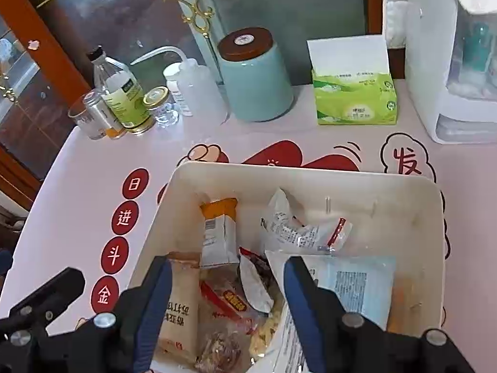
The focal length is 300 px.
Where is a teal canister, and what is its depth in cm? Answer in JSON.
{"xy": [258, 78], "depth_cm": 41.6}
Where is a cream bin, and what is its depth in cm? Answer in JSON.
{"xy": [302, 178], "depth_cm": 31.9}
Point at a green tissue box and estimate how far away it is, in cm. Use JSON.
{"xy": [353, 96], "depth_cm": 38.5}
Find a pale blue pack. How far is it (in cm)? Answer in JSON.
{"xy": [359, 283], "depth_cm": 23.7}
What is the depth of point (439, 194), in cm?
23.8
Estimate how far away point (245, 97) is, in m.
0.450
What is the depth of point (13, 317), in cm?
10.2
